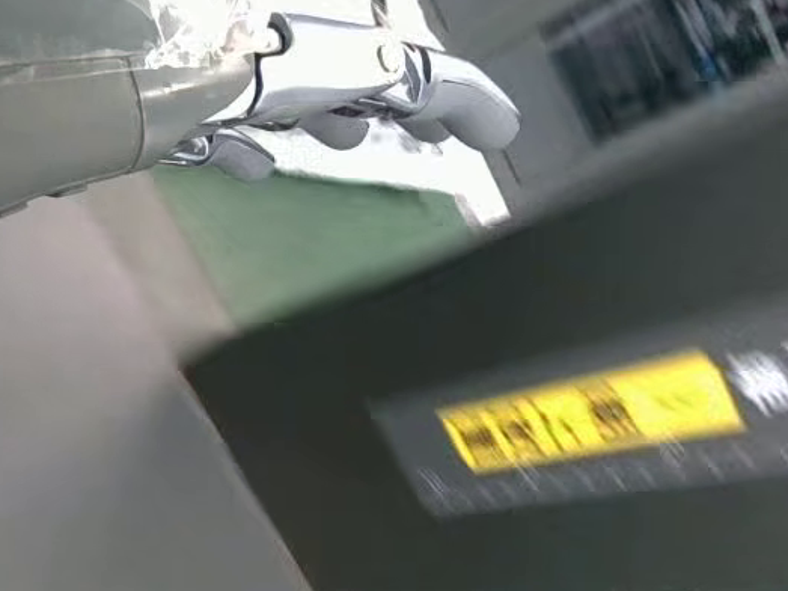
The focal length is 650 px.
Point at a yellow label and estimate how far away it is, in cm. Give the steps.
Position in the image: (656, 403)
Opposite edges: (450, 435), (726, 390)
Size in the image = √((726 - 450)² + (435 - 390)²) = 280 px
Actual size ≈ 8.2 cm
Depth = focal length × actual size / size in the image = 650 × 8.2 / 280 = 19.0 cm
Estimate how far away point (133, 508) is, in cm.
23.7
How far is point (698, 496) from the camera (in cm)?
18.0
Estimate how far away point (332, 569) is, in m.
0.273
